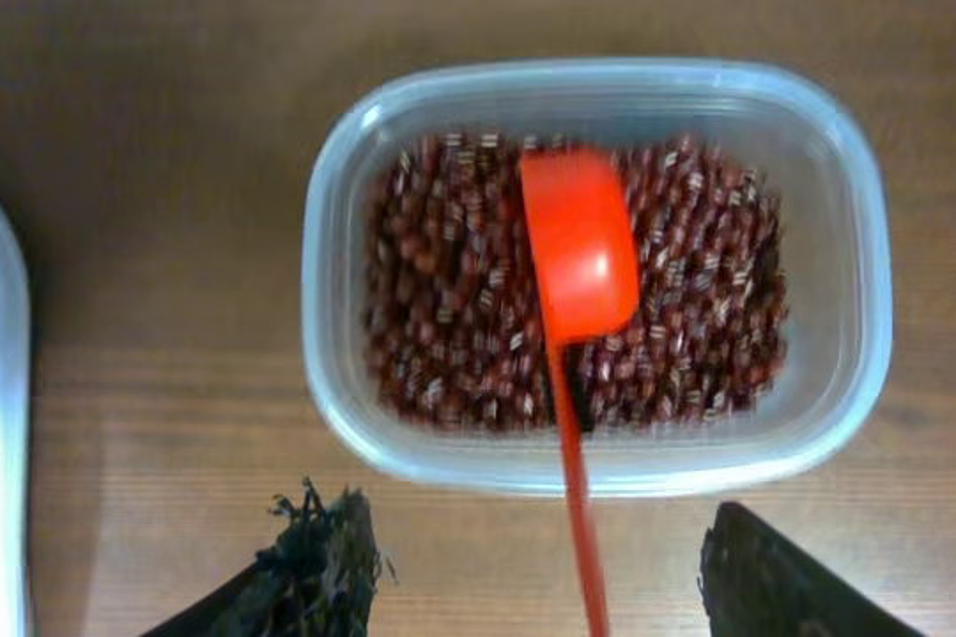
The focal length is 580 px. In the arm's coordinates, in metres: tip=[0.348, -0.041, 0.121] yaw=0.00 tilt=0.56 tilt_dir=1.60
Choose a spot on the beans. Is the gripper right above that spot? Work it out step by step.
Beans: at (466, 319)
Where the gripper would land: (551, 476)
Gap right in the image ≈ -0.026 m
Gap up in the image ≈ 0.044 m
Image right, in the arm's axes = (cos(yaw), sin(yaw)) = (cos(0.00), sin(0.00)) = (1.000, 0.000)
Image up, in the arm's axes = (-sin(yaw), cos(yaw)) = (0.000, 1.000)
Move = gap right × image right + gap up × image up = -0.026 × (1.000, 0.000) + 0.044 × (0.000, 1.000) = (-0.026, 0.044) m
New position = tip + move = (0.348, -0.041) + (-0.026, 0.044) = (0.322, 0.003) m
Length of the move = √((-0.026)² + 0.044²) = 0.051 m
Lined up (within 0.02 m)? 0.051 ≥ 0.02, so no
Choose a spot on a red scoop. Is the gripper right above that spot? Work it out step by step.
Red scoop: at (579, 266)
Where the gripper would land: (551, 476)
Gap right in the image ≈ 0.008 m
Gap up in the image ≈ 0.058 m
Image right, in the arm's axes = (cos(yaw), sin(yaw)) = (cos(0.00), sin(0.00)) = (1.000, 0.000)
Image up, in the arm's axes = (-sin(yaw), cos(yaw)) = (0.000, 1.000)
Move = gap right × image right + gap up × image up = 0.008 × (1.000, 0.000) + 0.058 × (0.000, 1.000) = (0.008, 0.058) m
New position = tip + move = (0.348, -0.041) + (0.008, 0.058) = (0.356, 0.017) m
Length of the move = √(0.008² + 0.058²) = 0.059 m
Lined up (within 0.02 m)? 0.059 ≥ 0.02, so no
